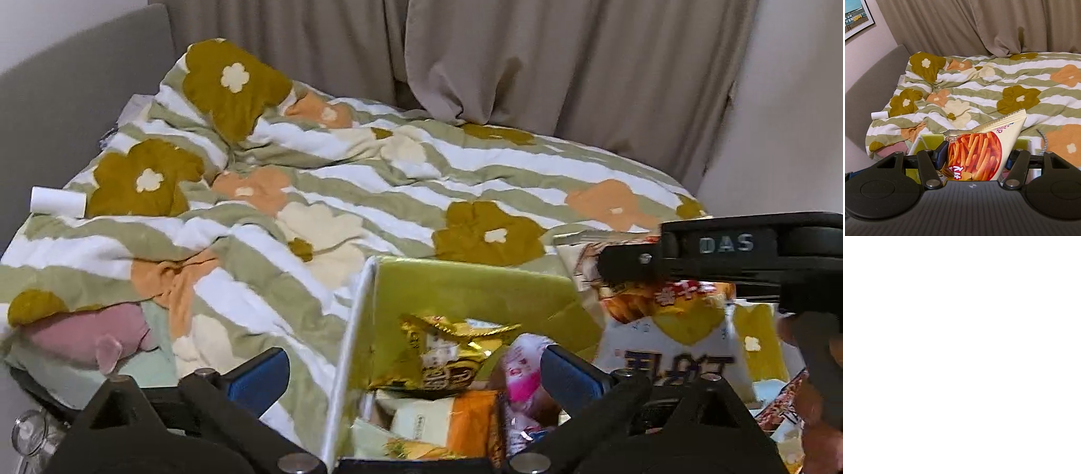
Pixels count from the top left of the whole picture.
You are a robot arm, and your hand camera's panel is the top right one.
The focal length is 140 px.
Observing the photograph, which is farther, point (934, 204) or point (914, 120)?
point (914, 120)

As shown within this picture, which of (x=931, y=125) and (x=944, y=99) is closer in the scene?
(x=931, y=125)

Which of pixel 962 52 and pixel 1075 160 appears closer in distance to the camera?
pixel 1075 160

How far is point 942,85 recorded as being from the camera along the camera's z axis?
1002 mm

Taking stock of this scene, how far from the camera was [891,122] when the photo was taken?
29.74 inches

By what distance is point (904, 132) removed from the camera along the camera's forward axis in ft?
2.442

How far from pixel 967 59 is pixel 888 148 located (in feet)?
3.278

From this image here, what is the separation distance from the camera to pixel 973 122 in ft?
2.201

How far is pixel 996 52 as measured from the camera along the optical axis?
0.986 m

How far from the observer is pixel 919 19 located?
1023 mm

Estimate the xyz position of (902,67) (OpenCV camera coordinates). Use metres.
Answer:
(-0.641, -0.514, 1.244)

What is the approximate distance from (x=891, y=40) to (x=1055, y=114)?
1.663 m

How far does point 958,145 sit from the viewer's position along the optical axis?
114mm

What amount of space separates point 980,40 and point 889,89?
0.945 meters

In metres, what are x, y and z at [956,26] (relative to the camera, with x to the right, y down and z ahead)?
(-0.076, -0.833, 1.034)

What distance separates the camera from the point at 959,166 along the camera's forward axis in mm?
104

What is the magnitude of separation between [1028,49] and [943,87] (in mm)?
810
